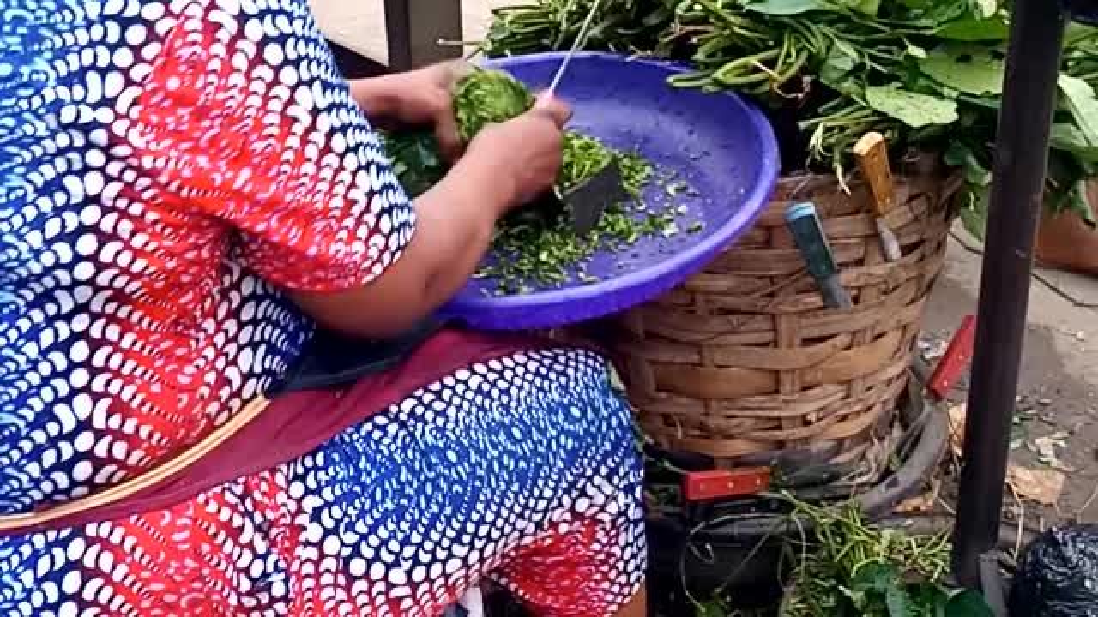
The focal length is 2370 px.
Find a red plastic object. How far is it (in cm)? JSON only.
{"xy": [954, 359], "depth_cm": 310.9}
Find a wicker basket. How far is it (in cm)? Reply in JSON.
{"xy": [784, 333], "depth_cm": 285.9}
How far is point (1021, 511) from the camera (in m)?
3.246
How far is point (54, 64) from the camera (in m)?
2.096
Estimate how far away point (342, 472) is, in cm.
237.8
